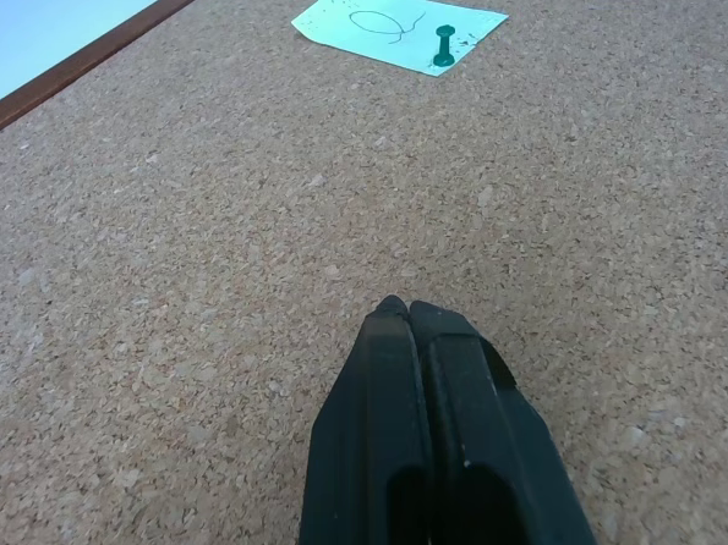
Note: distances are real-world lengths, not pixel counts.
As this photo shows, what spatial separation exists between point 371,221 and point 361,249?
0.41 inches

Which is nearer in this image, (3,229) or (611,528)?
(611,528)

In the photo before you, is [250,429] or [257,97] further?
[257,97]

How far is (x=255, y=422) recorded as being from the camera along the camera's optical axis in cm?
9.9

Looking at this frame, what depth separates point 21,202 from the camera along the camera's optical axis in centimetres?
15.8

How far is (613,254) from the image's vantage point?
0.12 metres

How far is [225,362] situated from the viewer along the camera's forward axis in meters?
0.11

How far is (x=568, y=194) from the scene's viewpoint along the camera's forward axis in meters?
0.13

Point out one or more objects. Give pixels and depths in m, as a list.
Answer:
- dark green pin (445, 47): 0.187 m

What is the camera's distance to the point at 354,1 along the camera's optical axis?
0.730 feet

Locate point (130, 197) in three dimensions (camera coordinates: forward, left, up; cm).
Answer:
(15.2, 7.4, 2.4)

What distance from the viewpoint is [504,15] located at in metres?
0.20

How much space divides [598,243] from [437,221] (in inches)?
1.59

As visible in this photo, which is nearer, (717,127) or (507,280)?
(507,280)

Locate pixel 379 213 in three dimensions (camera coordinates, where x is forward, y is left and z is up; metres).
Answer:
(0.133, -0.004, 0.016)

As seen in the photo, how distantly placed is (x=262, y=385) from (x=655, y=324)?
86 millimetres

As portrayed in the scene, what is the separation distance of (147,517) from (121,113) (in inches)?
6.14

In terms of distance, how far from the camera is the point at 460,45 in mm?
186
